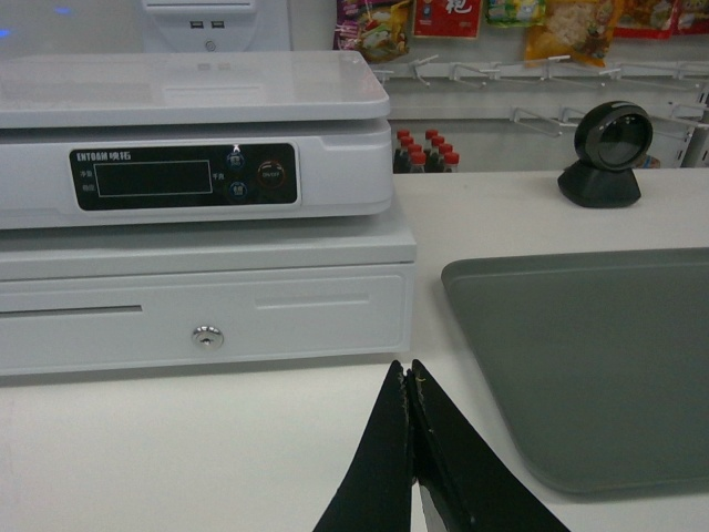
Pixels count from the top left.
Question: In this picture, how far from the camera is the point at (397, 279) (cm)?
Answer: 32.0 cm.

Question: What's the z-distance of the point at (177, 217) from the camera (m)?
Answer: 0.287 m.

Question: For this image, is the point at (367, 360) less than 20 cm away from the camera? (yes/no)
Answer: No.

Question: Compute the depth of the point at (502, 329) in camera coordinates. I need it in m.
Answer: 0.394 m.

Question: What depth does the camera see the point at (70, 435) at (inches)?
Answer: 11.9 in.

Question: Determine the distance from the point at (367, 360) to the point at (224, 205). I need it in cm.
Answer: 16.8 cm.

